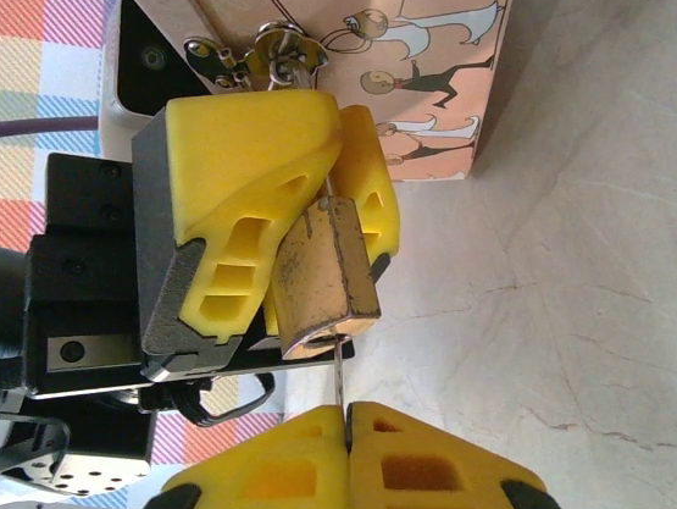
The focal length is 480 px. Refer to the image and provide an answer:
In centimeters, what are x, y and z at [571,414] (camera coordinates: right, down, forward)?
(7.6, 5.2, 15.5)

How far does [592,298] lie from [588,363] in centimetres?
2.0

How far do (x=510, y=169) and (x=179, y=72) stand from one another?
132 millimetres

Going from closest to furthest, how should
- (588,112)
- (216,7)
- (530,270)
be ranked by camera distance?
(216,7) < (588,112) < (530,270)

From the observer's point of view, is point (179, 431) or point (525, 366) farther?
point (179, 431)

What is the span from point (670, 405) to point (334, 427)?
3.75 inches

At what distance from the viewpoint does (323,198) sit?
9.7cm

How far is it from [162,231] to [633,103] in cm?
13.4

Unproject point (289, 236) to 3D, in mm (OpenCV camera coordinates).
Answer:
(-10, -4, 103)

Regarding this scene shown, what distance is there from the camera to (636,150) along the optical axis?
13.6cm

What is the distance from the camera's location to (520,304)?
185 millimetres

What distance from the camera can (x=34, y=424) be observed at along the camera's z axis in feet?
0.79

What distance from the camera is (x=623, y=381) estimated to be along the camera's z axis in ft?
0.44

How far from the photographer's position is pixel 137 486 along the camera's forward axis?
805 mm

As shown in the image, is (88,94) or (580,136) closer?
(580,136)

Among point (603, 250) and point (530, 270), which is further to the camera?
point (530, 270)

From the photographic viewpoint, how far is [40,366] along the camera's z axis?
123 mm

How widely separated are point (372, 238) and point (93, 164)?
0.09m

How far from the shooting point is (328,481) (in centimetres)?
6.4

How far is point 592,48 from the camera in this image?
155 mm

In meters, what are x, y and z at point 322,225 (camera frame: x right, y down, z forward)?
(-0.003, -0.006, 0.096)

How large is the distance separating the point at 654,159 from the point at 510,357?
9.2 cm

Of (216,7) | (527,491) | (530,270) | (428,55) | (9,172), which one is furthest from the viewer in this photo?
(9,172)
